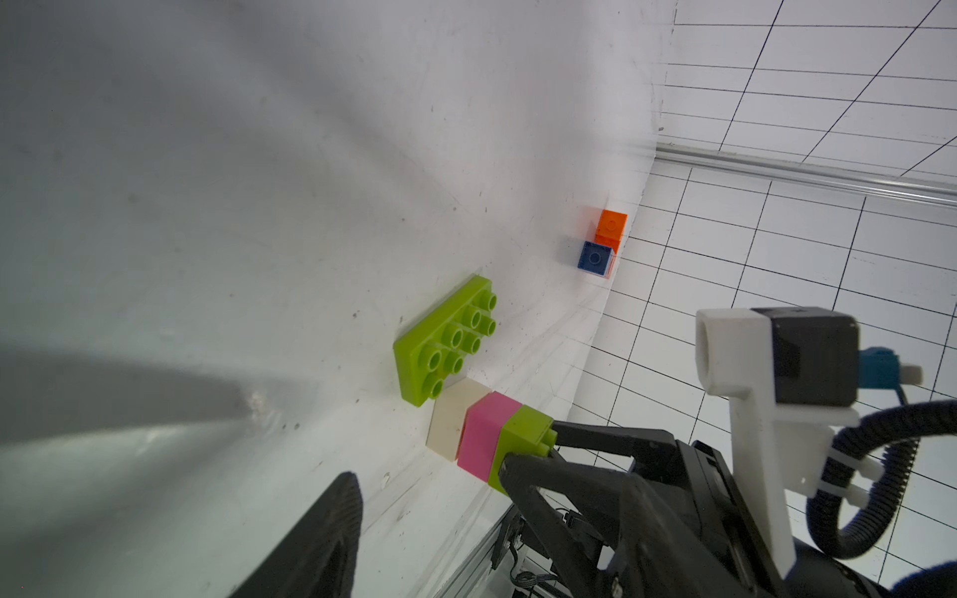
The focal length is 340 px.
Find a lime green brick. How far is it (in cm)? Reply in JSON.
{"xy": [433, 347], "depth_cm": 14.5}
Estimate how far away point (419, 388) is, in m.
0.15
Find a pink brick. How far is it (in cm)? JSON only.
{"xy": [490, 414], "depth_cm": 17.8}
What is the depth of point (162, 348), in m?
0.07
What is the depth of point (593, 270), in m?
0.42
